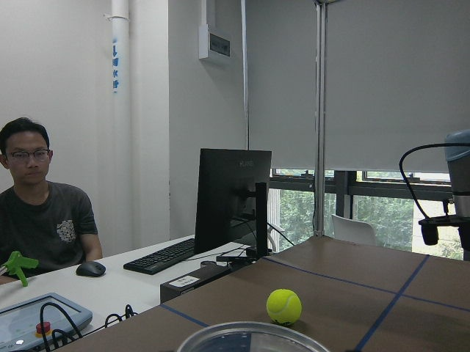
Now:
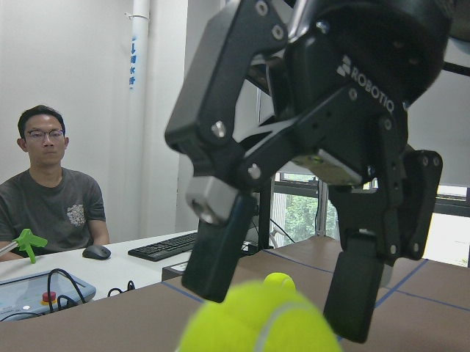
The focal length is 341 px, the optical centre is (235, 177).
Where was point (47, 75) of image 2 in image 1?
[26, 84]
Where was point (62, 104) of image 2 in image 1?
[44, 112]
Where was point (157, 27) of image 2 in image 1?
[138, 28]
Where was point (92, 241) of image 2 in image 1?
[85, 256]
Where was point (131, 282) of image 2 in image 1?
[128, 306]
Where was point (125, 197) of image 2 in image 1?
[117, 204]
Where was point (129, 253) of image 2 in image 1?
[125, 267]
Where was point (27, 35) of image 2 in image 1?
[3, 44]
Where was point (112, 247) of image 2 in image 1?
[106, 261]
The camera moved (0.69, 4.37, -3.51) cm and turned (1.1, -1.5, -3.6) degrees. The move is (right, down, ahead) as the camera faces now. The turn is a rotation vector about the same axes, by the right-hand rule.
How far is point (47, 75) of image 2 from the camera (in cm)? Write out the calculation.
In image 1: (26, 84)
Lens distortion: small
Without the rotation = (26, 84) rotated by (-1.1, 1.5, 3.6) degrees = (45, 80)
Parallax in y = 80 - 75 = 5 px, too small to triangulate
Estimated depth: about 232.8 cm
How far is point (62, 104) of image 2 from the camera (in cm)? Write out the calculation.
In image 1: (44, 112)
Lens distortion: small
Without the rotation = (44, 112) rotated by (-1.1, 1.5, 3.6) degrees = (60, 108)
Parallax in y = 108 - 104 = 4 px, too small to triangulate
Estimated depth: about 241.9 cm
